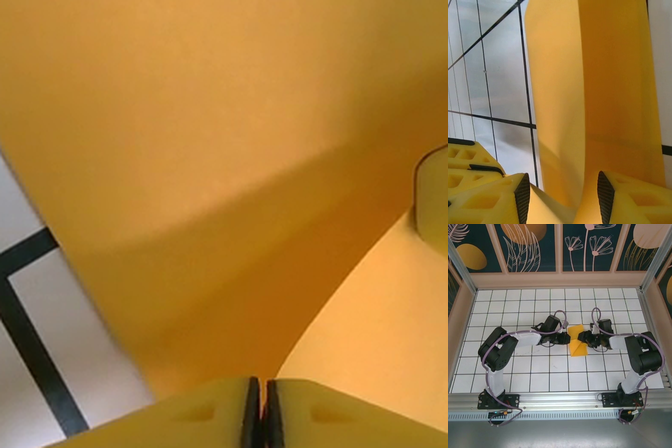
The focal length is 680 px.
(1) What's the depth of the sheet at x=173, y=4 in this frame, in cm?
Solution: Around 12.1 centimeters.
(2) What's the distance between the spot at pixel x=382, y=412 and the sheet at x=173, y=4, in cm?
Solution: Around 8.0 centimeters.
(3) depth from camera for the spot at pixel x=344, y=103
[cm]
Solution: Around 14.8 centimeters.
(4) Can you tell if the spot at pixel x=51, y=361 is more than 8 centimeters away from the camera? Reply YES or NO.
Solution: YES.
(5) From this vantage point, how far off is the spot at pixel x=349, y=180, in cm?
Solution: Around 14.9 centimeters.
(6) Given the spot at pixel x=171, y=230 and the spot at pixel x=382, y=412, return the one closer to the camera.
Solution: The spot at pixel x=382, y=412.
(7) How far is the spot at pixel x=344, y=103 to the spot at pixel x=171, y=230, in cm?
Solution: Around 5.1 centimeters.
